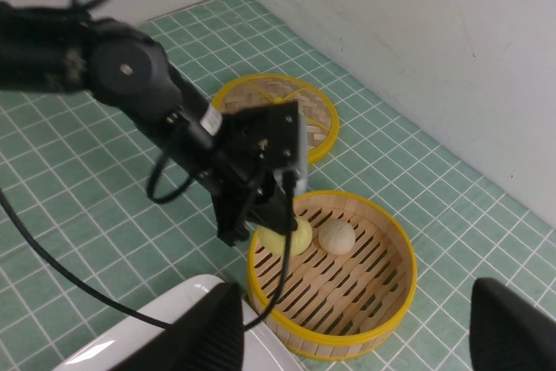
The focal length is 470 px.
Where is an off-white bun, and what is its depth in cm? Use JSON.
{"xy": [336, 237], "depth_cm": 63.5}
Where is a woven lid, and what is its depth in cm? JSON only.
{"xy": [321, 113], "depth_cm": 83.8}
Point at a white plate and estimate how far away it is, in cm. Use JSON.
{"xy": [118, 347], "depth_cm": 55.0}
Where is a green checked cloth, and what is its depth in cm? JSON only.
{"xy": [75, 205], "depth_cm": 66.6}
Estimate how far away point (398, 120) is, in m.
0.894
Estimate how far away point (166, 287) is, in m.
0.614
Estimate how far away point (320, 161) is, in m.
0.797
